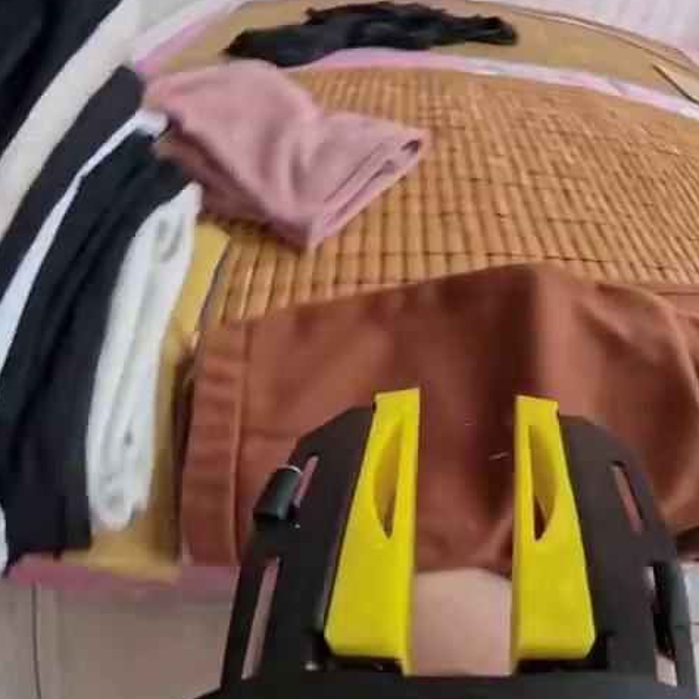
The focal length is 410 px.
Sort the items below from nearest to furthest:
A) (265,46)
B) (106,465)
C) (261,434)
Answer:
1. (106,465)
2. (261,434)
3. (265,46)

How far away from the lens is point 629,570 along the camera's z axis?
56 millimetres

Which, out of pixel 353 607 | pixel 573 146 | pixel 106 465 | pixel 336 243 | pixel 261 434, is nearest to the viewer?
pixel 353 607

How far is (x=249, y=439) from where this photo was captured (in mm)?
296

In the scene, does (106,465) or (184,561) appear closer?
(106,465)

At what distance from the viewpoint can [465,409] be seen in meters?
0.311

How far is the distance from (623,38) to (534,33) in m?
0.506

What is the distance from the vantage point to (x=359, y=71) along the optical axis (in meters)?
0.802

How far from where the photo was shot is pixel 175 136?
1.632ft

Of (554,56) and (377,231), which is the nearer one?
(377,231)

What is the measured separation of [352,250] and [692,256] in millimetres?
466

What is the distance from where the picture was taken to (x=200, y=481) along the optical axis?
0.904 ft

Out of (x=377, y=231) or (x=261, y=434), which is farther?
(x=377, y=231)

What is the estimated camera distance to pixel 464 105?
681 millimetres

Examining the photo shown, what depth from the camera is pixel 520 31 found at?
1.055 meters

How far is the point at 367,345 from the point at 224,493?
0.163m

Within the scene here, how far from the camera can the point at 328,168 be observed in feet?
1.587

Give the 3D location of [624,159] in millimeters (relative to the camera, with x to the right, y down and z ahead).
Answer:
(457, -354, 580)

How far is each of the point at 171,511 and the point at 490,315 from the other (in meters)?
0.305

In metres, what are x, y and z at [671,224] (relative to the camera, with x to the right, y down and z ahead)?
(0.467, -0.207, 0.481)

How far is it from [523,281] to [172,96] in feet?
1.677

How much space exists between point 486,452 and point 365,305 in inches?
6.53

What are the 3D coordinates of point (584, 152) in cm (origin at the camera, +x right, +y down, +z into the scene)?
(37.8, -35.3, 59.0)
